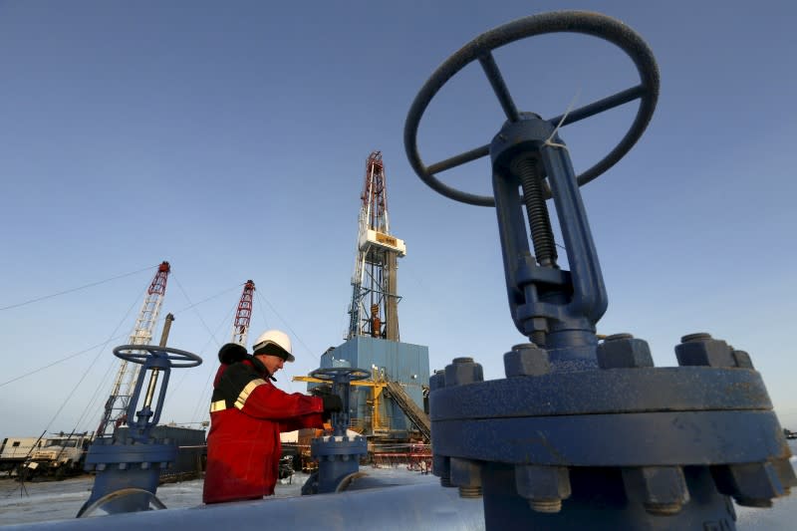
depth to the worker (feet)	9.6
